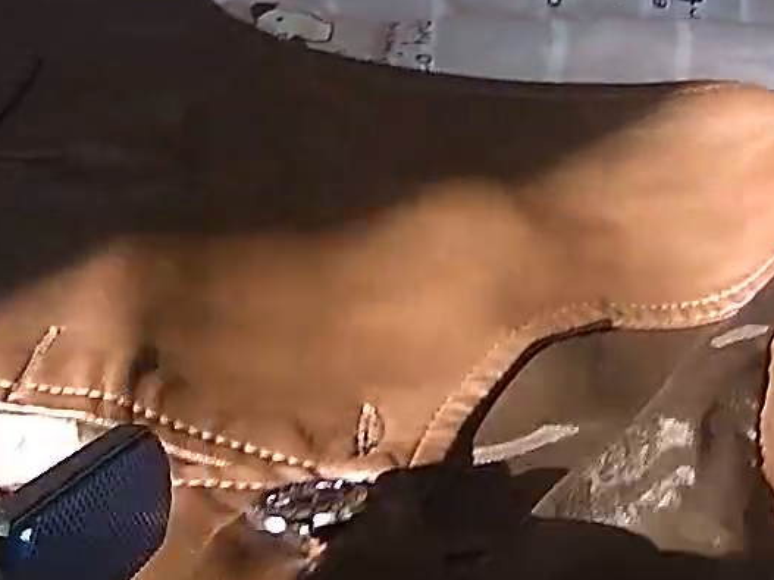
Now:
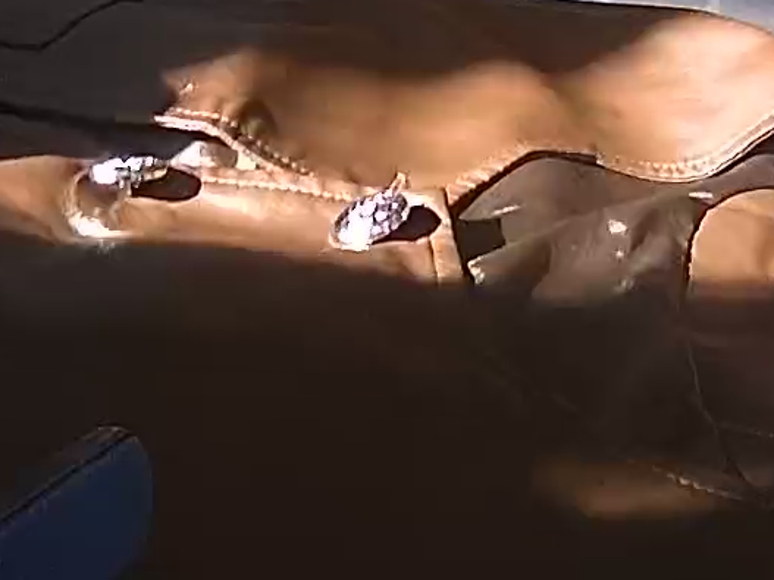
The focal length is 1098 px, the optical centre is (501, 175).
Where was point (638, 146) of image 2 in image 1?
[652, 280]
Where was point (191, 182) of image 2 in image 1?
hidden
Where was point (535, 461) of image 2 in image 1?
out of view
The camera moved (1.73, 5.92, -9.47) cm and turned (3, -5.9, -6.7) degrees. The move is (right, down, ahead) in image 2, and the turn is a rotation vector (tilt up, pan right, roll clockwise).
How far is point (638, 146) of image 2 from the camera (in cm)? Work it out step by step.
Same point in image 1: (652, 280)
Lens distortion: small
With the camera's turn undone = (652, 280) rotated by (-3, 5.9, 6.7) degrees = (753, 365)
Shift in y = 365 − 146 = 219 px
Pixels from centre = 365 − 175 = 190 px
Depth = (focal length × move down − pixels from centre × move ahead) / shift = (1098 × 5.92 − 190 × (-9.47)) / 219 = (6500.16 − (-1799.3)) / 219 = 8299.46 / 219 = 37.9 cm
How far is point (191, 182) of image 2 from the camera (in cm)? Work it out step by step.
Same point in image 1: hidden, so can't triangulate
Estimated depth ≈ 28.7 cm
